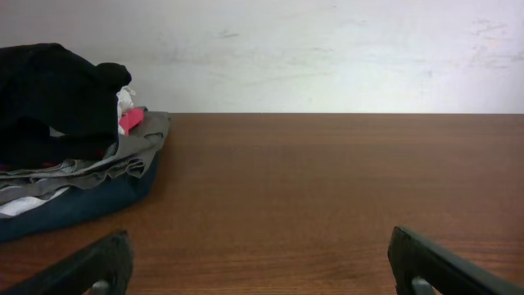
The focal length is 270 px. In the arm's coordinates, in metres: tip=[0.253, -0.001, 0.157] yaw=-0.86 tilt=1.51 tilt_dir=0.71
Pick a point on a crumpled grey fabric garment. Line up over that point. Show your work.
Crumpled grey fabric garment: at (140, 152)
Spot straight below the gripper: below the image
Error right in the image ~ -0.155 m
Error up in the image ~ 0.229 m
Image right, in the arm's axes = (cos(yaw), sin(yaw)) = (cos(-0.86), sin(-0.86)) = (0.652, -0.758)
Image up, in the arm's axes = (-sin(yaw), cos(yaw)) = (0.758, 0.652)
Move = error right * image right + error up * image up = -0.155 * (0.652, -0.758) + 0.229 * (0.758, 0.652) = (0.073, 0.267) m
New position = tip + move = (0.253, -0.001) + (0.073, 0.267) = (0.326, 0.266) m
Length of the move = sqrt(0.073**2 + 0.267**2) = 0.277 m
Already lined up (within 0.02 m)? 0.277 >= 0.02, so no
